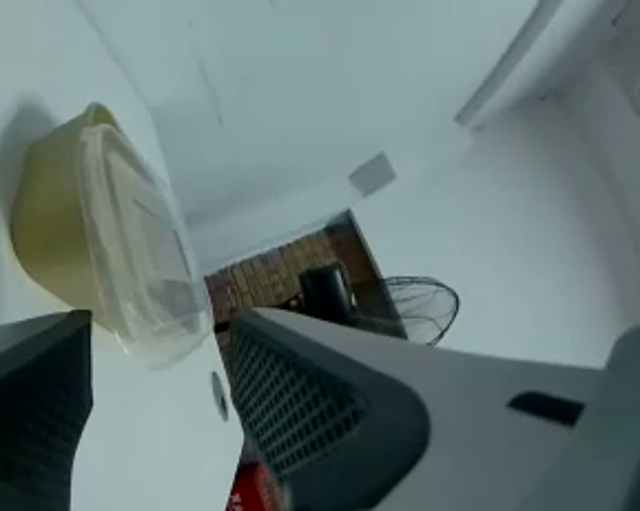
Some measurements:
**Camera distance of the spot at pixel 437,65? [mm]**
1018

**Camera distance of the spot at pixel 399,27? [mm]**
703

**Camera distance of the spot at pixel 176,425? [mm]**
264

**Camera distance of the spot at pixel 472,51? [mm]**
1063

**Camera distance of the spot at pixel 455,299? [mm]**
1846

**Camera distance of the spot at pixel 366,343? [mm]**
82

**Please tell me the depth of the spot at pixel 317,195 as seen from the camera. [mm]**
1789

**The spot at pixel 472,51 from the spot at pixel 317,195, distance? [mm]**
983

